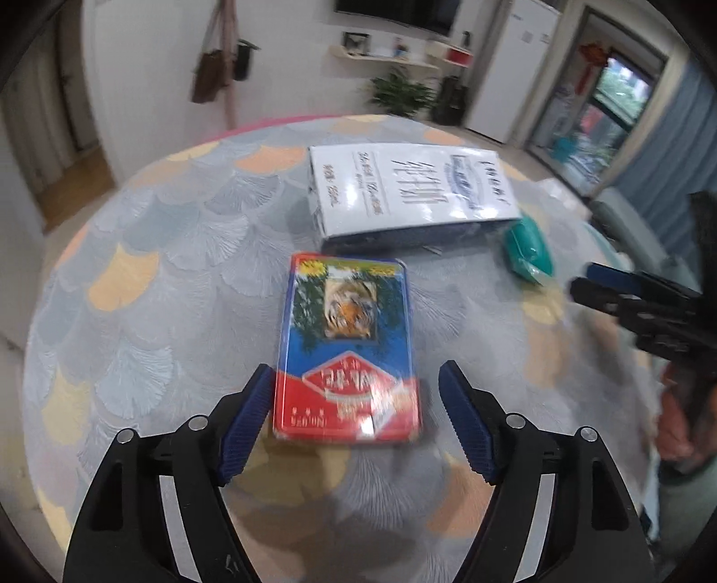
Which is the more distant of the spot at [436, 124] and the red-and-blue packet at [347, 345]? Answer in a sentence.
I think the spot at [436, 124].
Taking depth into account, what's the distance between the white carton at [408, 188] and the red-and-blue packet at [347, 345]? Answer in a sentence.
The distance is about 8cm.
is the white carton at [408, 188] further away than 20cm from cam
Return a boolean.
False
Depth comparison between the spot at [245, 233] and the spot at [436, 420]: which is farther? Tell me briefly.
the spot at [245, 233]
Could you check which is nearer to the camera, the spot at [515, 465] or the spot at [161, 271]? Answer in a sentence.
It's the spot at [515, 465].
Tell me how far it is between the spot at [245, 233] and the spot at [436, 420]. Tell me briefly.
Close to 15cm.
